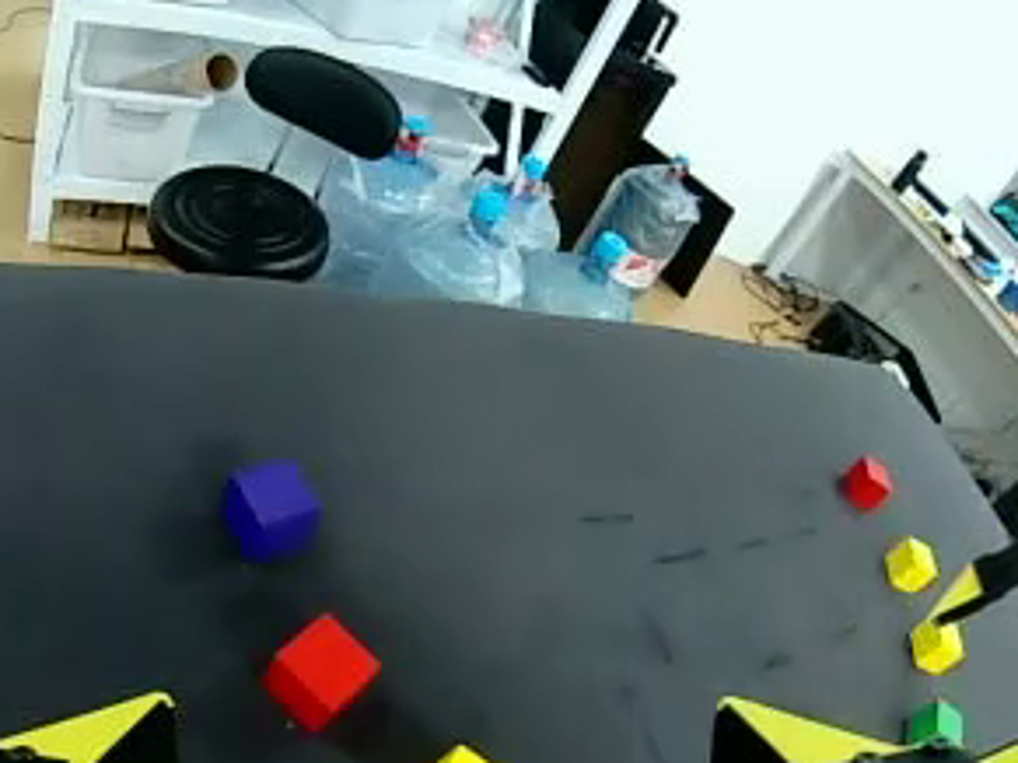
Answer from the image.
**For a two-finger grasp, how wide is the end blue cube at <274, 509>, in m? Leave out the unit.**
0.038

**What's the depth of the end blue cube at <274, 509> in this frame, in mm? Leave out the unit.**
302

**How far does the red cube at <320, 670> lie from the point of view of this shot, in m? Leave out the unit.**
0.261

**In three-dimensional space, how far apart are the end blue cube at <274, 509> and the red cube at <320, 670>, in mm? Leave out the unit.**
74

